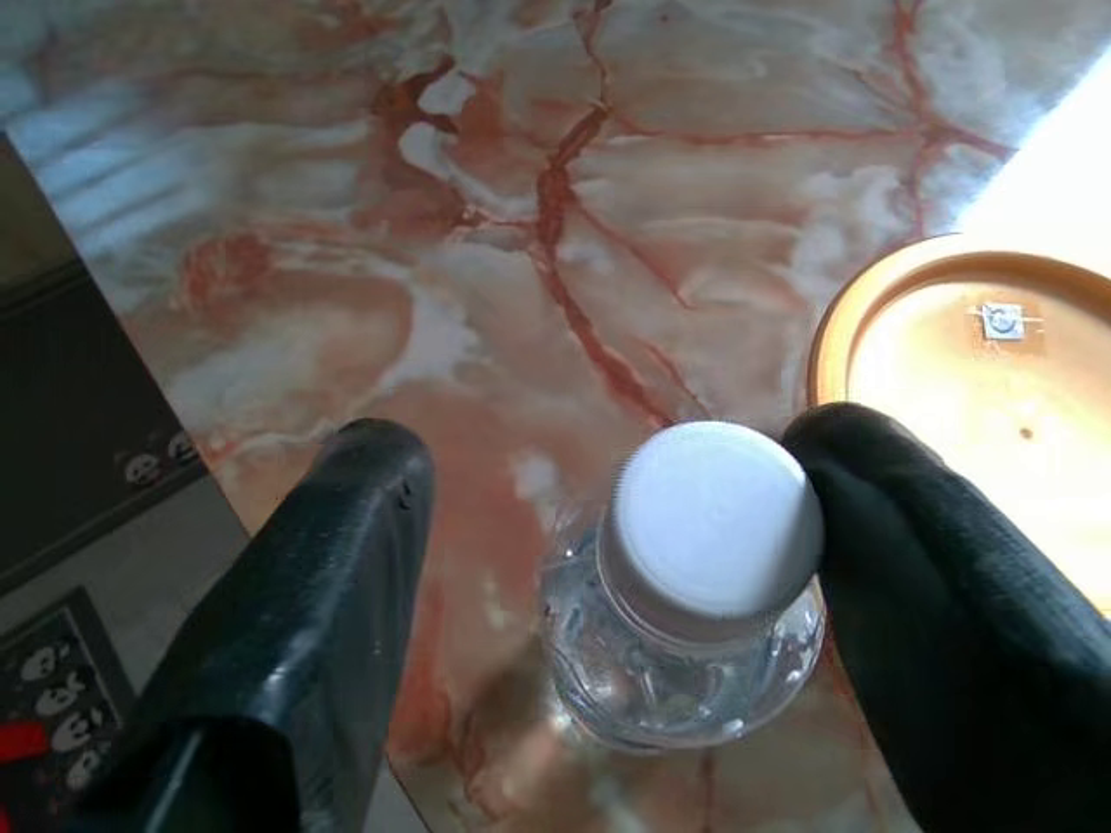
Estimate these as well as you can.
> How wide do my fingers need to spread to hold the white cap?
(a) 5 cm
(b) 10 cm
(c) 3 cm
(d) 1 cm
(c) 3 cm
> How far is the white cap from where the picture was taken?
(a) 9 cm
(b) 13 cm
(a) 9 cm
